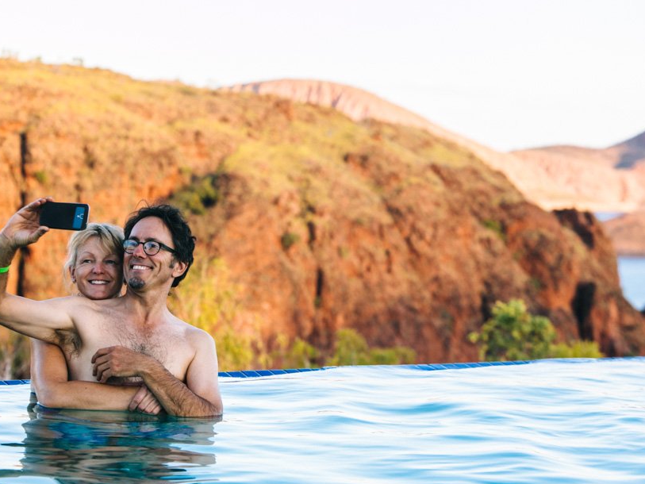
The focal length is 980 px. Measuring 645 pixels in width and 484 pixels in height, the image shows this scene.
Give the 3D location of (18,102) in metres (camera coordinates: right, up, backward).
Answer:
(-9.25, 4.24, -29.60)

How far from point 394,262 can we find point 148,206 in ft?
89.6

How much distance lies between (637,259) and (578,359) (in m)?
75.4

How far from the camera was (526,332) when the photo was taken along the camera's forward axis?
2132 cm

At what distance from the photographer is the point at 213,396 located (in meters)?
4.32

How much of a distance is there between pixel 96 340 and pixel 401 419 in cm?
184

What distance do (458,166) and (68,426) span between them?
111 feet

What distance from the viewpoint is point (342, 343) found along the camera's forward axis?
2488 centimetres

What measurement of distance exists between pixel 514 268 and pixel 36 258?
1607 cm

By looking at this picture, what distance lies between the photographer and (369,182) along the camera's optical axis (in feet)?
110

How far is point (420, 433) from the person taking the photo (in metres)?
4.70

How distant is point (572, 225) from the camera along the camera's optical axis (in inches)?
1523

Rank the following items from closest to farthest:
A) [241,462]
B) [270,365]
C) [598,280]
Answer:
[241,462] < [270,365] < [598,280]

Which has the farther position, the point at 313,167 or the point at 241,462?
the point at 313,167

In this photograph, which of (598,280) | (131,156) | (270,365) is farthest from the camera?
(598,280)

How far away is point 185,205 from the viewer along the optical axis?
92.5 feet

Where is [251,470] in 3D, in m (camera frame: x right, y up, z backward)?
(-0.27, -0.89, -3.80)

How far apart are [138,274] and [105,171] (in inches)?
996

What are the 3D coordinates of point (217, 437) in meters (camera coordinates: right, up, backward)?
(-0.46, -0.87, -4.33)

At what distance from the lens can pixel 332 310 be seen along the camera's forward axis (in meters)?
29.0

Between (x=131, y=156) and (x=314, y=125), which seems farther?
(x=314, y=125)

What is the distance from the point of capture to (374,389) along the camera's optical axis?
633 cm

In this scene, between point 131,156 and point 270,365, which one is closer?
point 270,365
